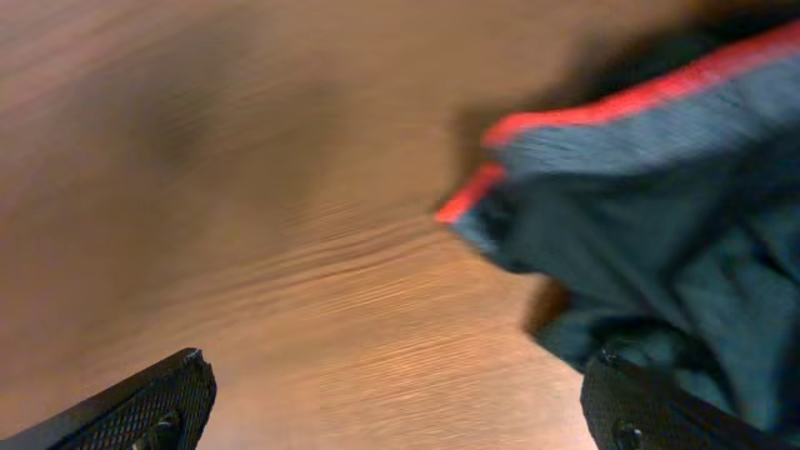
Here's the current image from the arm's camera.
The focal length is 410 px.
Camera-to-dark garment at (634, 199) range (cm)? 27.3cm
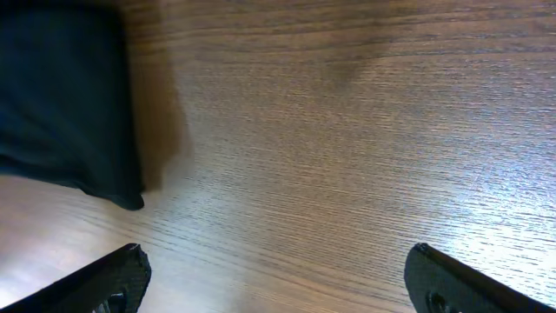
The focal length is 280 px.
Camera-to-black garment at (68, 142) range (cm)? 23.4cm
